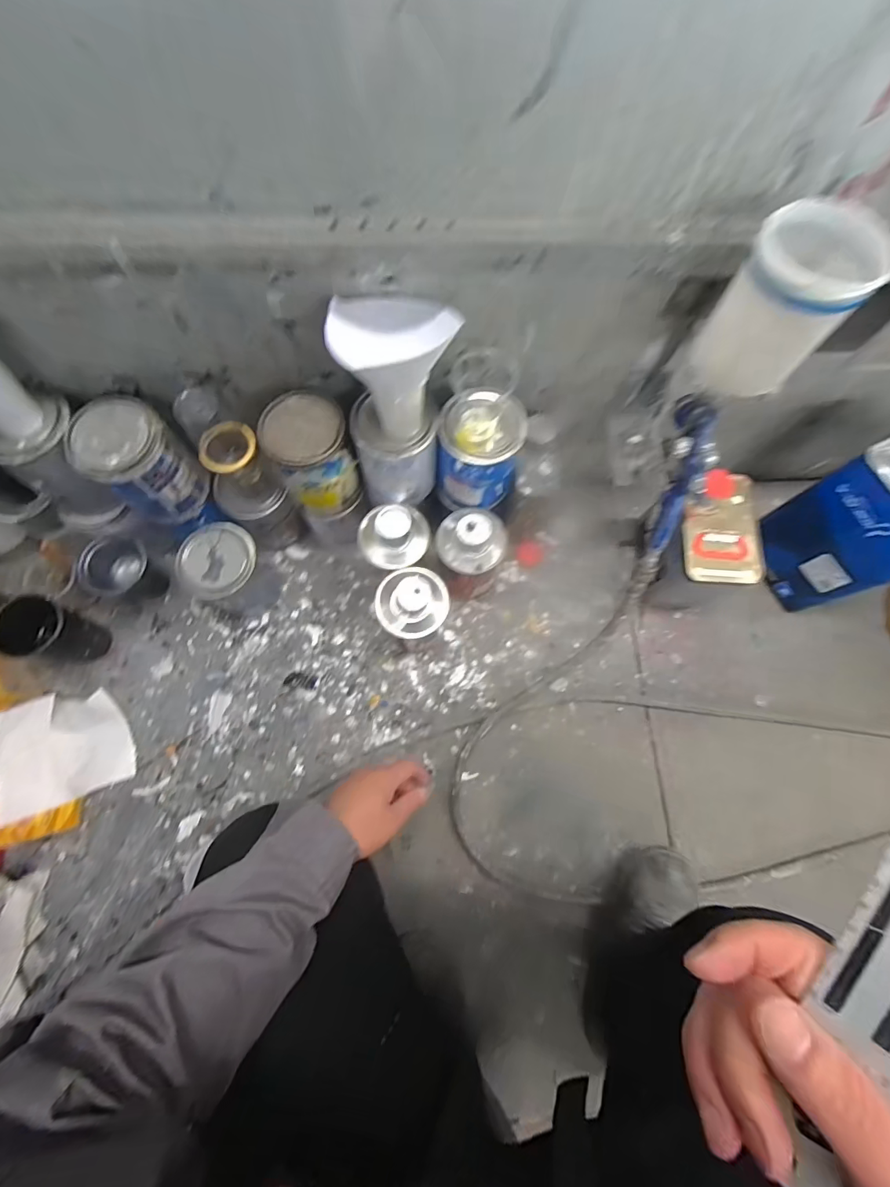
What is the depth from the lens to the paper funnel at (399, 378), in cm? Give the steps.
Opposite edges: (393, 294), (394, 443)
Physical size across the view ≈ 16.5 cm
Size in pixels = √((394 - 393)² + (443 - 294)²) = 149 px
Focal length ≈ 450 px
Distance from the camera = focal length · physical size / size in pixels = 450 · 16.5 / 149 = 49.8 cm
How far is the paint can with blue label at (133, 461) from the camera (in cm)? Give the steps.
Opposite edges: (75, 414), (220, 516)
Physical size across the view ≈ 23.3 cm
Size in pixels = √((220 - 75)² + (516 - 414)²) = 177 px
Distance from the camera = focal length · physical size / size in pixels = 450 · 23.3 / 177 = 59.2 cm
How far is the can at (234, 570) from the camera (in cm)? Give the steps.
Opposite edges: (197, 529), (258, 617)
Physical size across the view ≈ 16.4 cm
Size in pixels = √((258 - 197)² + (617 - 529)²) = 107 px
Distance from the camera = focal length · physical size / size in pixels = 450 · 16.4 / 107 = 69.0 cm
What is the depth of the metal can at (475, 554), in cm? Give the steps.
Opposite edges: (470, 508), (470, 600)
Physical size across the view ≈ 14.0 cm
Size in pixels = 600 - 508 = 92 px
Distance from the camera = focal length · physical size / size in pixels = 450 · 14.0 / 92 = 68.5 cm
